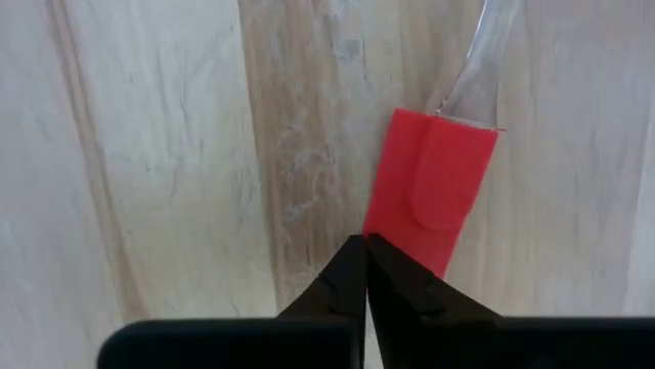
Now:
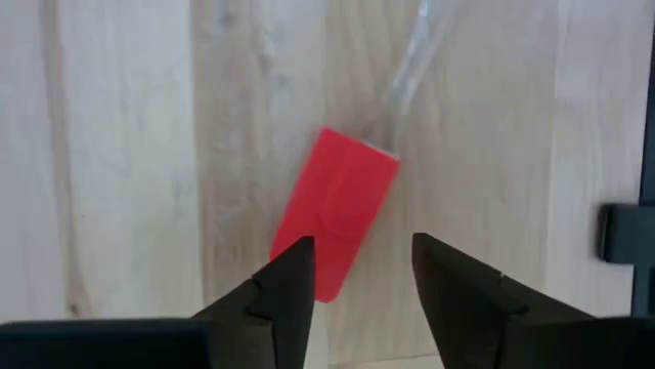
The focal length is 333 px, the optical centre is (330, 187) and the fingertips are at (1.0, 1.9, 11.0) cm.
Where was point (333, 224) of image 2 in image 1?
[424, 217]
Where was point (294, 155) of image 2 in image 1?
[369, 139]
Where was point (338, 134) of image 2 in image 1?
[419, 116]
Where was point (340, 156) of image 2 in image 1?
[424, 140]
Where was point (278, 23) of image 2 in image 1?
out of view
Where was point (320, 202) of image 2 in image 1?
[407, 193]
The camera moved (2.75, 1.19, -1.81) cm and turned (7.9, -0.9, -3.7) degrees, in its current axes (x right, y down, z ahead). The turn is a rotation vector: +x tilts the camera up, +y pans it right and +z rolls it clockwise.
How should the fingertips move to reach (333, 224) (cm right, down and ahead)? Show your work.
In image 1: (424, 217)
Lens distortion: small
Without the rotation = (424, 217) rotated by (-7.9, 0.9, 3.7) degrees = (428, 271)
Parallax in x = 428 - 333 = 95 px
Pixels from centre = 428 - 330 = 98 px
Depth = (focal length × move right - pixels from centre × move ahead) / parallax = (333 × 2.75 - 98 × (-1.81)) / 95 = (915.75 - (-177.38)) / 95 = 1093.13 / 95 = 11.5 cm
Right of the camera = (x - centre x) × depth / focal length = (333 - 330) × 11.5 / 333 = 0.1 cm
Down from the camera = (y - centre y) × depth / focal length = (224 - 187) × 11.5 / 333 = 1.3 cm
From the fingertips = (right, down, depth) - fingertips = (0.1, 1.3, 11.5) - (1.0, 1.9, 11.0) = (-0.9, -0.6, 0.5) cm
Between the fingers? maybe
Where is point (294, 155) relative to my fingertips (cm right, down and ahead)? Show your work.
In image 1: (369, 139)
Lens distortion: small
Without the rotation = (369, 139) rotated by (-7.9, 0.9, 3.7) degrees = (375, 188)
Parallax in x = 375 - 294 = 81 px
Pixels from centre = 375 - 330 = 45 px
Depth = (focal length × move right - pixels from centre × move ahead) / parallax = (333 × 2.75 - 45 × (-1.81)) / 81 = (915.75 - (-81.45)) / 81 = 997.2 / 81 = 12.3 cm
Right of the camera = (x - centre x) × depth / focal length = (294 - 330) × 12.3 / 333 = -1.3 cm
Down from the camera = (y - centre y) × depth / focal length = (155 - 187) × 12.3 / 333 = -1.2 cm
From the fingertips = (right, down, depth) - fingertips = (-1.3, -1.2, 12.3) - (1.0, 1.9, 11.0) = (-2.3, -3.1, 1.3) cm
Between the fingers? no
